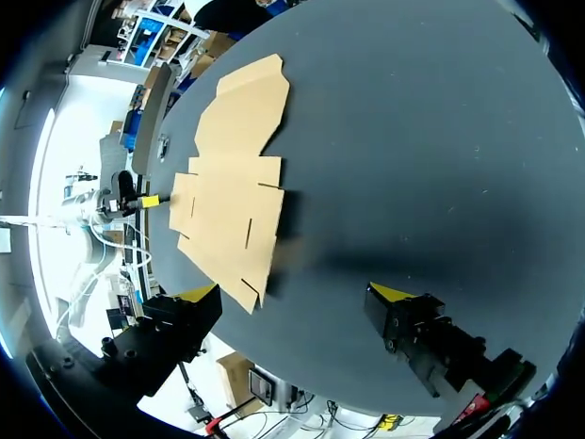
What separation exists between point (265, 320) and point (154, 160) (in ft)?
2.616

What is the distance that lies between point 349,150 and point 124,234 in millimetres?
1596

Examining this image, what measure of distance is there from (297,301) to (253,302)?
0.254ft

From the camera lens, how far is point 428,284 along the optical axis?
0.136 meters

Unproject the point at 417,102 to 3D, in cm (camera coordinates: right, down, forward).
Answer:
(12.0, -11.3, 13.8)

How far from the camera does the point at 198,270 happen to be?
1.211 ft

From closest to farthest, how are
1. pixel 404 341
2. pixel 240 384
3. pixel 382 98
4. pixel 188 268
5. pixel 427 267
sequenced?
pixel 404 341 → pixel 427 267 → pixel 382 98 → pixel 188 268 → pixel 240 384

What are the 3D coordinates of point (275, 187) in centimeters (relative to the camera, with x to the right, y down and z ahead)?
(-2.1, -3.8, 24.0)

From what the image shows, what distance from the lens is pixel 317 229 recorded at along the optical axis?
205 millimetres

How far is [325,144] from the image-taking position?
0.658 feet

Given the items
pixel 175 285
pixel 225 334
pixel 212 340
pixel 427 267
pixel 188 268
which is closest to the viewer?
pixel 427 267

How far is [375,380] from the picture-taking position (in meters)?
0.153

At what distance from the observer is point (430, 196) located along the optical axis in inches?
5.43

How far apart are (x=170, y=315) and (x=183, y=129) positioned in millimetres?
572

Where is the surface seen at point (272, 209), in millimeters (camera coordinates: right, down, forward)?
(-24, -12, 242)

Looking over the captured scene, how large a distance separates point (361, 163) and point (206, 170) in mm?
293

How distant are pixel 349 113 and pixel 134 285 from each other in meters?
1.929

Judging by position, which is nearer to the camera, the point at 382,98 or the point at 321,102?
the point at 382,98

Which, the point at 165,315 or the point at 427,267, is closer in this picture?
the point at 165,315

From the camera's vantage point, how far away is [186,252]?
0.405m

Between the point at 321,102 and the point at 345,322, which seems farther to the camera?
the point at 321,102

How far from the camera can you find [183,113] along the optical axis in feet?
1.632

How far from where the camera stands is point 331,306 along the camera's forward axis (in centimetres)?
19.3
